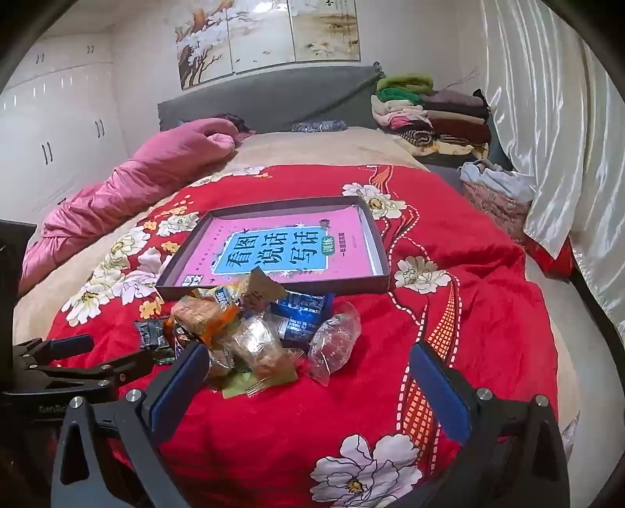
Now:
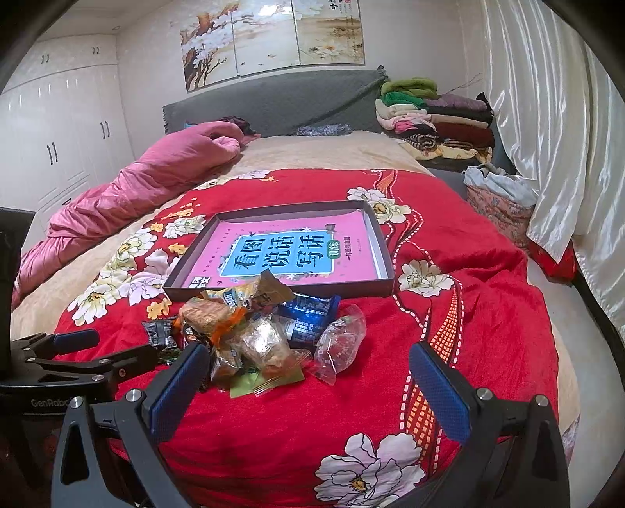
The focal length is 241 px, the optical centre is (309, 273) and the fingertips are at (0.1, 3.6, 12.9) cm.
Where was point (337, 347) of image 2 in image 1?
[331, 346]
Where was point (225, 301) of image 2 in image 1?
[217, 299]
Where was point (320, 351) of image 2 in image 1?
[313, 350]
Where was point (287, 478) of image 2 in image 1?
[281, 479]
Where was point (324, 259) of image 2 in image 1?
[318, 256]
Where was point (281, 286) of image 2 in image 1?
[272, 284]
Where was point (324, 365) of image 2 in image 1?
[318, 364]
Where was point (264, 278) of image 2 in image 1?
[254, 276]
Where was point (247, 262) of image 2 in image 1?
[240, 259]
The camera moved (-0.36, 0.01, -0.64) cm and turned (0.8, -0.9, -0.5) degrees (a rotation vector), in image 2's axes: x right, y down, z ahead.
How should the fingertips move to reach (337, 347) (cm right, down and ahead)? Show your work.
Match in image 1: (331, 346)
Lens distortion: small
Corrected for the turn = (331, 346) rotated by (-0.8, 0.9, 0.5) degrees = (334, 350)
Disparity in x = 334 - 337 = -3 px, too small to triangulate
Depth ≈ 20.0 cm
Right of the camera ≈ 2.4 cm
Down from the camera ≈ 6.3 cm
Offset = (right, down, depth) - fingertips = (2.4, 6.3, 20.0) - (0.1, 3.6, 12.9) = (2.3, 2.7, 7.1) cm
Between the fingers? no
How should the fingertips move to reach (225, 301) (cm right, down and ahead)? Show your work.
Match in image 1: (217, 299)
Lens distortion: small
Corrected for the turn = (217, 299) rotated by (-0.8, 0.9, 0.5) degrees = (221, 301)
Disparity in x = 221 - 225 = -4 px, too small to triangulate
Depth ≈ 25.4 cm
Right of the camera ≈ -9.3 cm
Down from the camera ≈ 3.0 cm
Offset = (right, down, depth) - fingertips = (-9.3, 3.0, 25.4) - (0.1, 3.6, 12.9) = (-9.4, -0.6, 12.5) cm
Between the fingers? no
